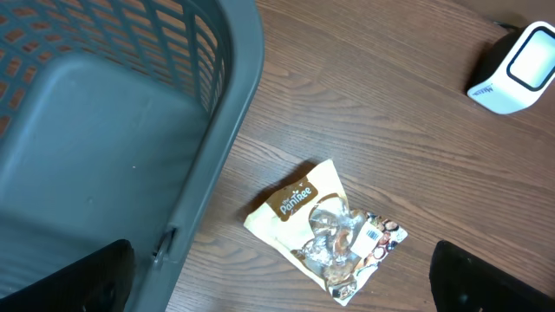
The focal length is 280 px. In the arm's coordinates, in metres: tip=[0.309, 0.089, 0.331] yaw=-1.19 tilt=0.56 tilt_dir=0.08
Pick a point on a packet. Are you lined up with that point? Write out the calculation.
Packet: at (334, 239)
Going straight down, the gripper lands at: (237, 195)
Error right in the image ≈ 0.142 m
Error up in the image ≈ -0.062 m
Image right, in the arm's axes = (cos(yaw), sin(yaw)) = (cos(-1.19), sin(-1.19)) = (0.372, -0.928)
Image up, in the arm's axes = (-sin(yaw), cos(yaw)) = (0.928, 0.372)
Move = error right × image right + error up × image up = 0.142 × (0.372, -0.928) + (-0.062) × (0.928, 0.372) = (-0.005, -0.155) m
Goal = tip + move = (0.309, 0.089) + (-0.005, -0.155) = (0.304, -0.066) m
Length of the move = √((-0.005)² + (-0.155)²) = 0.155 m
Lined up (within 0.02 m)? 0.155 ≥ 0.02, so no
